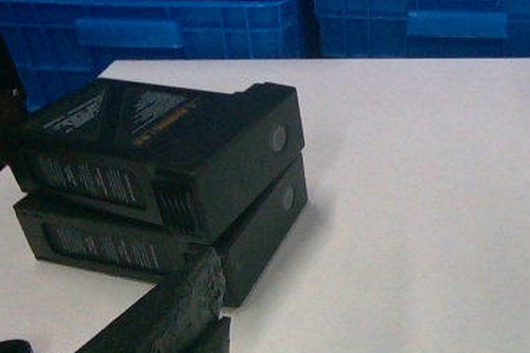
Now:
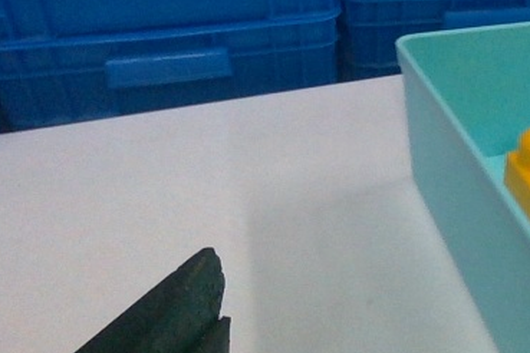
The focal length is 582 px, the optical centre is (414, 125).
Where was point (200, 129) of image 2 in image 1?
[486, 77]
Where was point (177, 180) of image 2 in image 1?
[476, 112]
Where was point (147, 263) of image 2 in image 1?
[468, 168]
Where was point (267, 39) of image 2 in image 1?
out of view
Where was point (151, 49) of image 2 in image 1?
[445, 7]
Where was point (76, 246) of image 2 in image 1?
[409, 147]
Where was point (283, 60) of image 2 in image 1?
out of view
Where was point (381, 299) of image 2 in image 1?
out of view
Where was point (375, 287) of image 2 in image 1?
out of view
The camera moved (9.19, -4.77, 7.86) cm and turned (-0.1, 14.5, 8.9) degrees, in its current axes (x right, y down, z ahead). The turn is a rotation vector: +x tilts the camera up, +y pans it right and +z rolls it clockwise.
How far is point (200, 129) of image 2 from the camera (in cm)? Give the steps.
In image 1: (486, 77)
Lens distortion: small
Corrected for the turn = (486, 77) rotated by (0.1, -14.5, -8.9) degrees = (330, 77)
Parallax in x = 330 - 200 = 130 px
Pixels from centre = 330 - 414 = -84 px
Depth = (focal length * move right - pixels from centre * move ahead) / parallax = (582 * 9.19 - (-84) * 7.86) / 130 = (5348.58 - (-660.24)) / 130 = 6008.82 / 130 = 46.2 cm
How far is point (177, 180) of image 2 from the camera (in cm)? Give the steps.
In image 1: (476, 112)
Lens distortion: small
Corrected for the turn = (476, 112) rotated by (0.1, -14.5, -8.9) degrees = (326, 113)
Parallax in x = 326 - 177 = 149 px
Pixels from centre = 326 - 414 = -88 px
Depth = (focal length * move right - pixels from centre * move ahead) / parallax = (582 * 9.19 - (-88) * 7.86) / 149 = (5348.58 - (-691.68)) / 149 = 6040.26 / 149 = 40.5 cm
